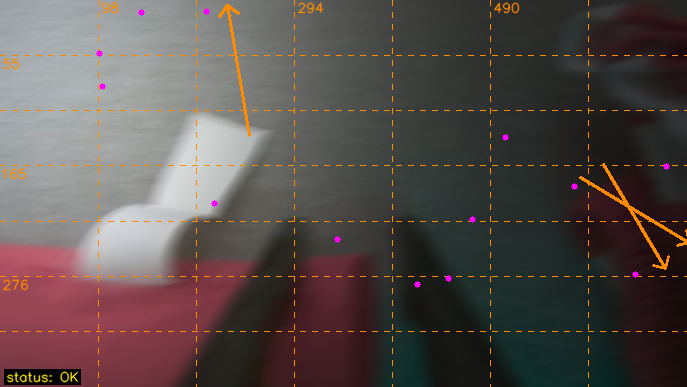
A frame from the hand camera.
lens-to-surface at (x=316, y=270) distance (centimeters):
8.9
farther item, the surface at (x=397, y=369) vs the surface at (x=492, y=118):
surface at (x=492, y=118)
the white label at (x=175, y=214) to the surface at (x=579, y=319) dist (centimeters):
11.2
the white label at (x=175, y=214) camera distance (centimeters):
9.2
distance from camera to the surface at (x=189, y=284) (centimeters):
9.5
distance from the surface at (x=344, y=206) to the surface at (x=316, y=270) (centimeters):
2.2
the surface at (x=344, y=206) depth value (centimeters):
10.2
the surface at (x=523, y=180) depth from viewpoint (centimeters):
10.2
